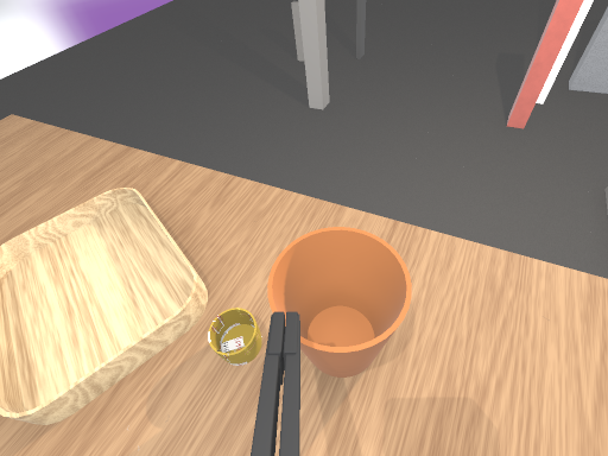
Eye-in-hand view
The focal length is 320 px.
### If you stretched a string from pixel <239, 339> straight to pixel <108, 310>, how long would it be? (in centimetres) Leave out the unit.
14.0

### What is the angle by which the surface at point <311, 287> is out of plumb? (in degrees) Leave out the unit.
8

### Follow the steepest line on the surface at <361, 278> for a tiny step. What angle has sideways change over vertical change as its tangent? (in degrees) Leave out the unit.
8

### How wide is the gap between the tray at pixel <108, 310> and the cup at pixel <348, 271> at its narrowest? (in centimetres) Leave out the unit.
9.4

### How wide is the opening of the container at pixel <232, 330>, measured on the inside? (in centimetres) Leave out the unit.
3.6

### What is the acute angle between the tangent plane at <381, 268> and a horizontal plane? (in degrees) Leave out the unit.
82

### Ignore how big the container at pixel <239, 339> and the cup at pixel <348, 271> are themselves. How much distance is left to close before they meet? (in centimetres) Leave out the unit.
3.1

